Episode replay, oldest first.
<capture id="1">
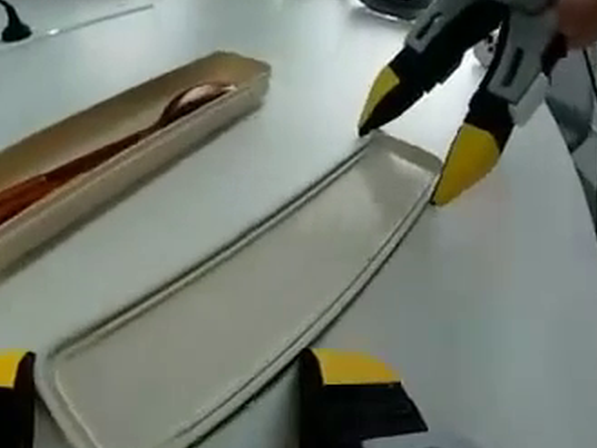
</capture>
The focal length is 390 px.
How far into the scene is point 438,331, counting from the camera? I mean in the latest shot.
0.158 meters
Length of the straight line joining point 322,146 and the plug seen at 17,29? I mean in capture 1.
0.357 meters
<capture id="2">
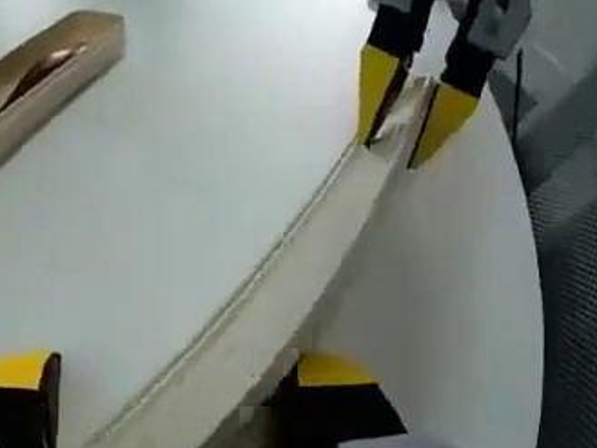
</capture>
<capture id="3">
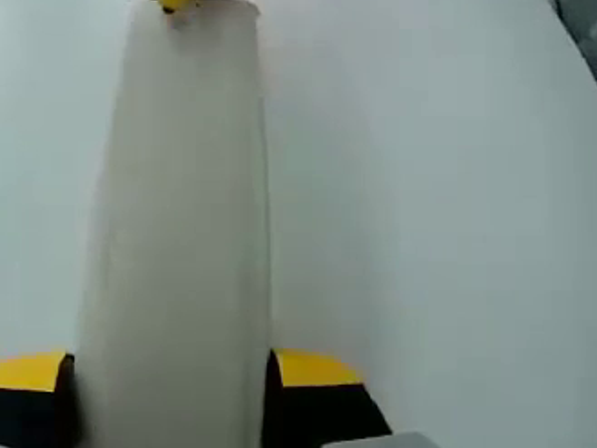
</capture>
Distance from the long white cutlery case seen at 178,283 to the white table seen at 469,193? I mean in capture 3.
0.135 meters
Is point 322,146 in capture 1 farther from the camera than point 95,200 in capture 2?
yes
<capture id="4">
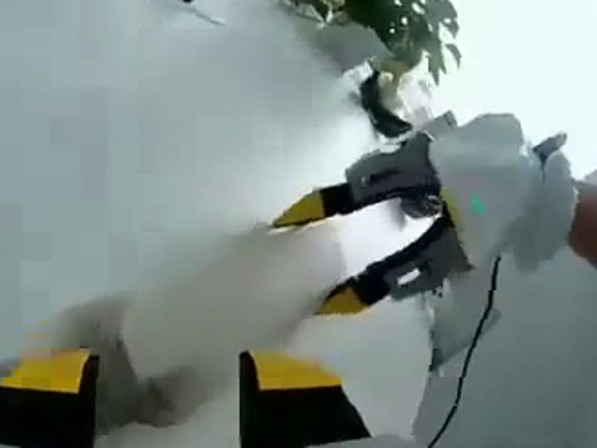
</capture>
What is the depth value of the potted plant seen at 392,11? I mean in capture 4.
0.795 meters
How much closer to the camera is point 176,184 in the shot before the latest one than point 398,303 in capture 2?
0.052 meters
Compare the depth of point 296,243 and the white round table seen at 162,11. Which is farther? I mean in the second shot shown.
the white round table seen at 162,11
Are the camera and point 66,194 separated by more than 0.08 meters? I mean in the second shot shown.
yes
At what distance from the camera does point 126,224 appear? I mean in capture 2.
0.148 meters
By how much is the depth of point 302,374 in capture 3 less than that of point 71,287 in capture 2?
0.027 meters
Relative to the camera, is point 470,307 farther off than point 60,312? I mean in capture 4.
yes
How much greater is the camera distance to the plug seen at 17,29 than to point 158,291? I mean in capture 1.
0.154 meters
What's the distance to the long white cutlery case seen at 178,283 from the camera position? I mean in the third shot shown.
0.098 meters
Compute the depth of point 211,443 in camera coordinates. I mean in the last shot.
0.169 meters
